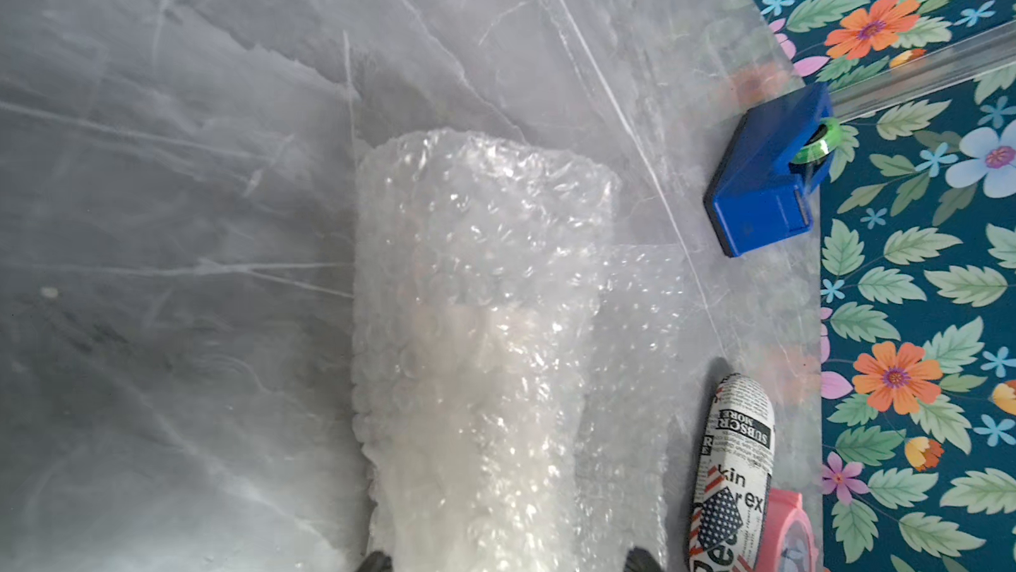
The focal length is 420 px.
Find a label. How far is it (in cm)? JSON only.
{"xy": [736, 442], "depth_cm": 31.9}
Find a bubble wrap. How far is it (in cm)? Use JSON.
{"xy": [484, 226], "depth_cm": 13.8}
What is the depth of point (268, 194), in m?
0.149
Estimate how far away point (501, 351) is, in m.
0.139
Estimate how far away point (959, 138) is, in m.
0.521
